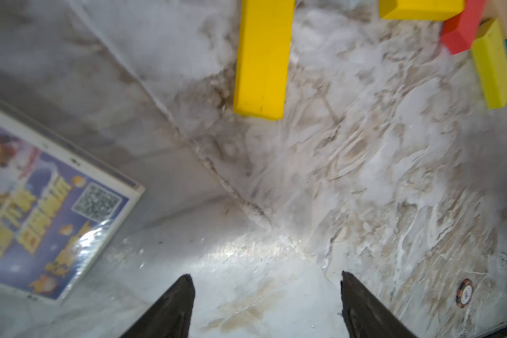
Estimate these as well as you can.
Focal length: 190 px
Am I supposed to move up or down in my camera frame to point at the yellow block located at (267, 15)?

Up

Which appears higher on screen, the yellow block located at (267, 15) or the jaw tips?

The yellow block located at (267, 15)

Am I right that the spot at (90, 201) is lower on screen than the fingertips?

No

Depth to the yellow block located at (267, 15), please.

11.7 cm

